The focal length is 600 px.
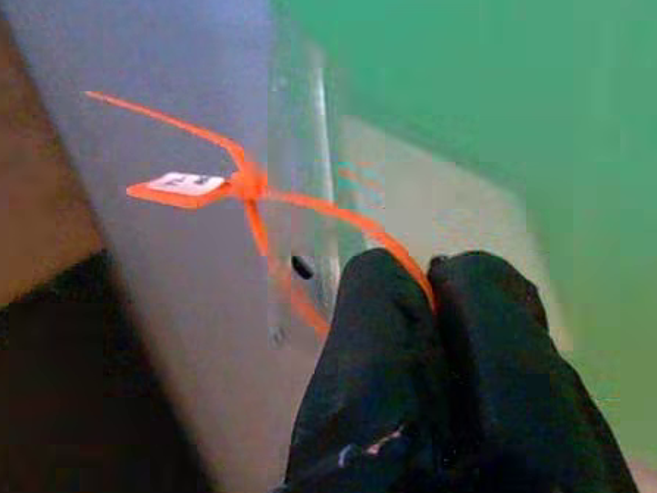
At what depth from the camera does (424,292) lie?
0.08 metres

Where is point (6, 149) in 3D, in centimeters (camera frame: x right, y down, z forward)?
(-25.5, -7.8, 49.7)

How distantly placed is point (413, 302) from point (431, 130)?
0.714 ft

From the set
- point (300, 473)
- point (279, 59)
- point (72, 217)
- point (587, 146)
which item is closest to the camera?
point (300, 473)

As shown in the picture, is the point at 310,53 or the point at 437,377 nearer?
the point at 437,377

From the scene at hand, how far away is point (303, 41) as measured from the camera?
0.996 feet

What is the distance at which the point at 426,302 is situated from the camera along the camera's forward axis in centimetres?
7.9

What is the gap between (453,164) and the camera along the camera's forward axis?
283 mm

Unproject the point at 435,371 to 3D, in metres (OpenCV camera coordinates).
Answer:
(0.012, 0.014, 0.065)

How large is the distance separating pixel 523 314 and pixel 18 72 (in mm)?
515

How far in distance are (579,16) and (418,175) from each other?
0.12 meters

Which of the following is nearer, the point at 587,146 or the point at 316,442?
the point at 316,442

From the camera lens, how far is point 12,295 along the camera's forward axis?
53.8cm

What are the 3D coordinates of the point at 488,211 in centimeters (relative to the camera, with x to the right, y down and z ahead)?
(7.8, -1.7, 28.3)

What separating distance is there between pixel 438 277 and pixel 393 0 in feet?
0.66

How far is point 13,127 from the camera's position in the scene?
1.627ft

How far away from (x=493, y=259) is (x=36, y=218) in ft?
1.71

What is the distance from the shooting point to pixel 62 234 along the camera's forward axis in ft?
1.81

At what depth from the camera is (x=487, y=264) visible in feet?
0.28

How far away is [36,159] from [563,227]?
43.5 centimetres

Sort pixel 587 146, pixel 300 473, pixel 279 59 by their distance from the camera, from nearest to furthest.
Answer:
pixel 300 473 < pixel 587 146 < pixel 279 59

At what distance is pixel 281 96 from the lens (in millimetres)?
336

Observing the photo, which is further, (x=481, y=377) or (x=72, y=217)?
(x=72, y=217)
